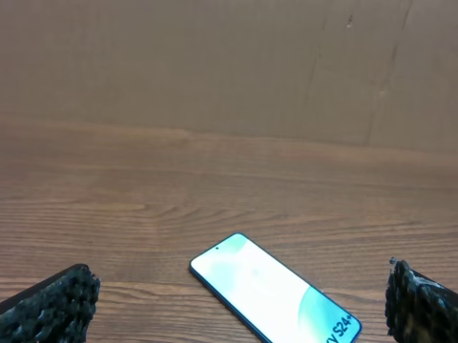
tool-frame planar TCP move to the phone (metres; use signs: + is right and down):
+0.037, +0.161
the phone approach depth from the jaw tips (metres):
0.122
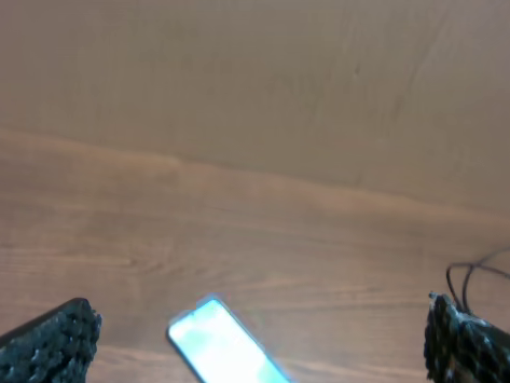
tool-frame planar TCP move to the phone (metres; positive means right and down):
-0.043, +0.275
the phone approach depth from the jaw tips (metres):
0.205
